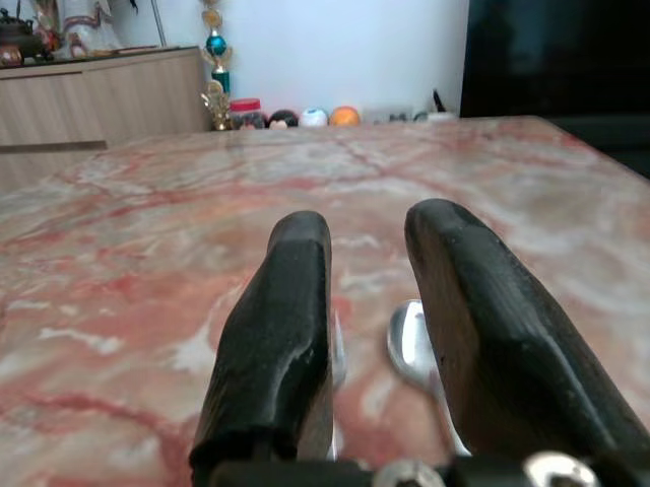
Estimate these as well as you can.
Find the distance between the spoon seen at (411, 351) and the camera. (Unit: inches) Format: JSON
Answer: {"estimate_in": 9}
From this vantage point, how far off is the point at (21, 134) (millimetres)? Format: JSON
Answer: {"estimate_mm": 1003}
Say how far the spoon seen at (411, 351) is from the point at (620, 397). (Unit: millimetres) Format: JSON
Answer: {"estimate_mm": 181}
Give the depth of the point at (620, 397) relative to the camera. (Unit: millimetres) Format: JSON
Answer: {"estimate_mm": 65}
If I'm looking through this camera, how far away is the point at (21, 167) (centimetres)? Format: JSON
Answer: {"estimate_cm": 106}
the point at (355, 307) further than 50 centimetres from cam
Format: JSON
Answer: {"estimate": false}
